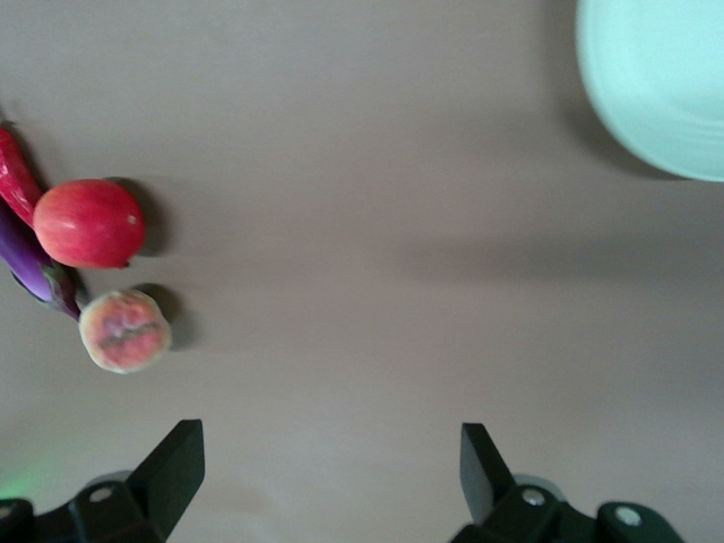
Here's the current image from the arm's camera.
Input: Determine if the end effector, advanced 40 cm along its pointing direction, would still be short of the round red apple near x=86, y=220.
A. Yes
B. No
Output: B. No
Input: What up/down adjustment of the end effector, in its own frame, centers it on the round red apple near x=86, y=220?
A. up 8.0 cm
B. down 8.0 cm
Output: A. up 8.0 cm
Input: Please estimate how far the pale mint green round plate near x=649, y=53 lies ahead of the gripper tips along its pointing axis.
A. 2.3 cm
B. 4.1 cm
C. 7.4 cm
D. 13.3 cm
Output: D. 13.3 cm
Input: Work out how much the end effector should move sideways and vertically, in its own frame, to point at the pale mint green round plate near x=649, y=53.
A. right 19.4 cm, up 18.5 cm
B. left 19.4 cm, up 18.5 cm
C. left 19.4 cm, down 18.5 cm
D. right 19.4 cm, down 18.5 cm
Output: A. right 19.4 cm, up 18.5 cm
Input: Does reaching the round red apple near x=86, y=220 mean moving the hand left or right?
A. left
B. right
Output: A. left
